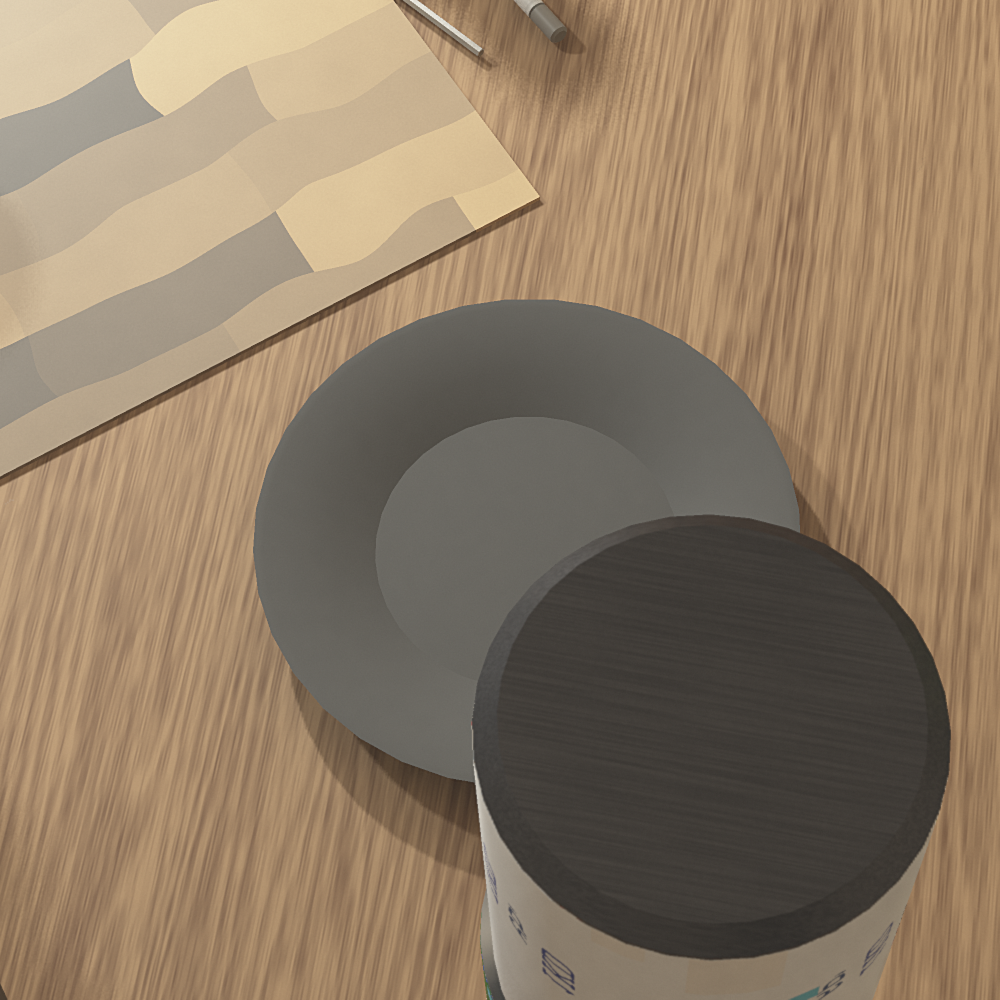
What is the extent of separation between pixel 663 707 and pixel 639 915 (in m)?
0.033

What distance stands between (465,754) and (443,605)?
0.178 feet

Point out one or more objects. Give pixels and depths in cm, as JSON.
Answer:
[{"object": "can", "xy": [704, 769], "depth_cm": 37.6}]

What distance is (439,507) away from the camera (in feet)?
2.515

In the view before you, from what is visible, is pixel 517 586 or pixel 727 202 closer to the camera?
pixel 517 586

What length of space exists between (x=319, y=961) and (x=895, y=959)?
16.3cm

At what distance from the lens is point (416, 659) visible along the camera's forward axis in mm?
741

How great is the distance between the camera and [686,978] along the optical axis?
376mm

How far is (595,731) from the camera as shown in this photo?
0.379 m

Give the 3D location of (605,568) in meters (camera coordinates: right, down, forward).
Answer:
(0.017, 0.011, 0.392)

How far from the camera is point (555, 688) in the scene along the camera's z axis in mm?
383

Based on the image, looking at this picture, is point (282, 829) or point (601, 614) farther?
point (282, 829)

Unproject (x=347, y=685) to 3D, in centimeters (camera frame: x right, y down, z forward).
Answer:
(-4.5, 5.5, 72.8)

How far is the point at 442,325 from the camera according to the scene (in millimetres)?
783

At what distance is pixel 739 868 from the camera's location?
368 millimetres

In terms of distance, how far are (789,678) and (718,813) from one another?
0.082 ft

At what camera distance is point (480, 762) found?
0.381 m

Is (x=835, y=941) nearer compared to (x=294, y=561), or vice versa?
(x=835, y=941)
